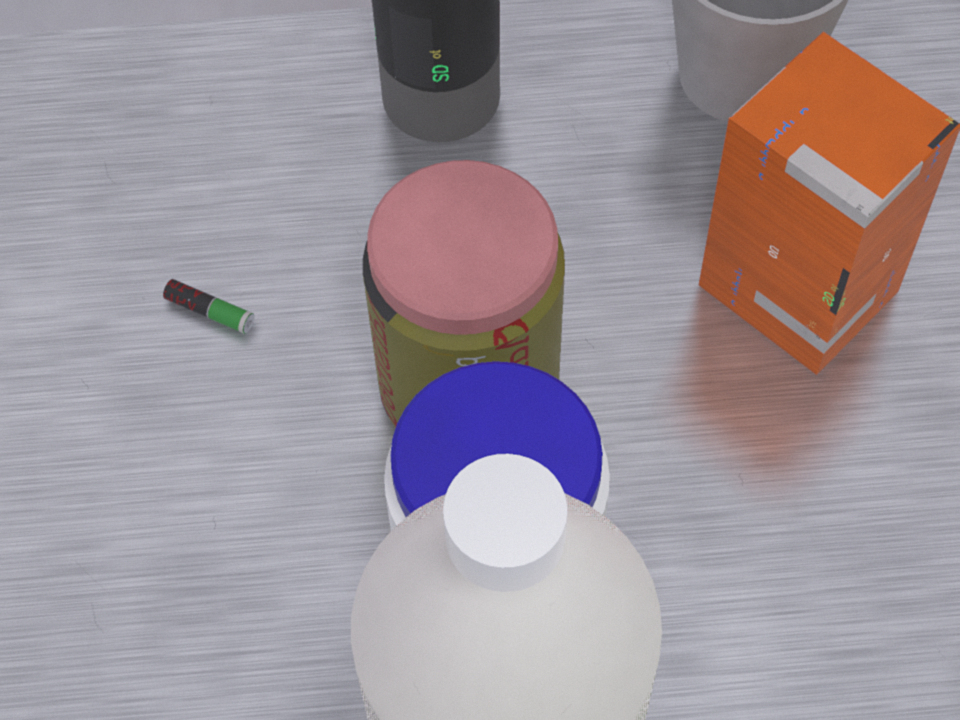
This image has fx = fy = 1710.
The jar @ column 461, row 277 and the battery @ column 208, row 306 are 17.6 cm apart.
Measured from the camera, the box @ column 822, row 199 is 68.6 cm away.
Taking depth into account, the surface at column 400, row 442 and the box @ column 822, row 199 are 20.8 cm apart.
